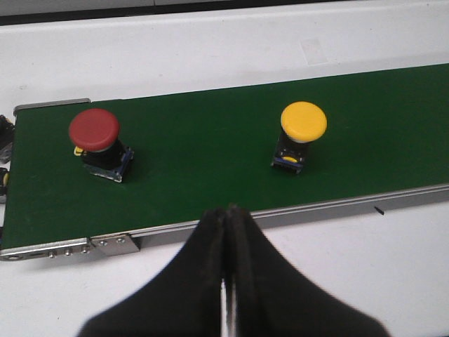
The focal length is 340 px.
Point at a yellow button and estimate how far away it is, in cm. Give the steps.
Location: (303, 119)
Edge pixels: (281, 121), (326, 121)
Size in pixels = 326 - 281 = 45 px
Physical size ≈ 3.6 cm
Depth = focal length * physical size / size in pixels = 340 * 3.6 / 45 = 27.2 cm
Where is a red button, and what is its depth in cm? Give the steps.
Location: (94, 129)
Edge pixels: (72, 141), (116, 119)
Size in pixels = sqrt((116 - 72)^2 + (141 - 119)^2) = 49 px
Physical size ≈ 3.6 cm
Depth = focal length * physical size / size in pixels = 340 * 3.6 / 49 = 25.0 cm
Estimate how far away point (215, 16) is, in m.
0.534
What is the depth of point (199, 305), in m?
0.064
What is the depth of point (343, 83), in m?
0.396
